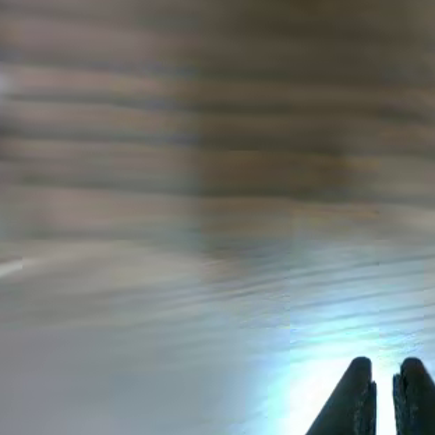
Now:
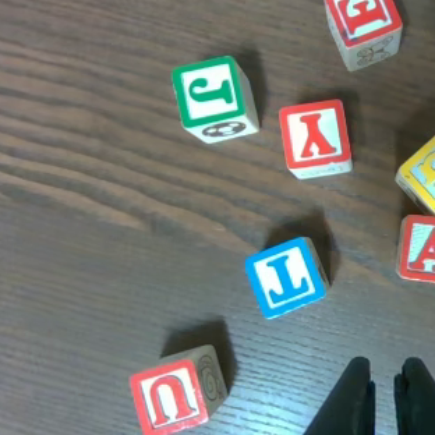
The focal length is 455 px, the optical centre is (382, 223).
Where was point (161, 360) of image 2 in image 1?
out of view
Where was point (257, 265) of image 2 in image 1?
out of view
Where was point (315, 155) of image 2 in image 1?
out of view
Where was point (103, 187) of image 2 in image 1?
out of view
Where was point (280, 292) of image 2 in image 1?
out of view
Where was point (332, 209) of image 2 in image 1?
out of view
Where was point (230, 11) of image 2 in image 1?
out of view
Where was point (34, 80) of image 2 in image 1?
out of view
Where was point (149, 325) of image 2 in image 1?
out of view
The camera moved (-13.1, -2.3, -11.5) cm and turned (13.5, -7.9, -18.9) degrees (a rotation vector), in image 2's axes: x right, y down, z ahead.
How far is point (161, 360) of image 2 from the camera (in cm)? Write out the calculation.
Match in image 1: out of view, so can't triangulate
Depth by eye ≈ 23.4 cm
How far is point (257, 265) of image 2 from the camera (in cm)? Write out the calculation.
Match in image 1: out of view, so can't triangulate
Depth by eye ≈ 20.9 cm
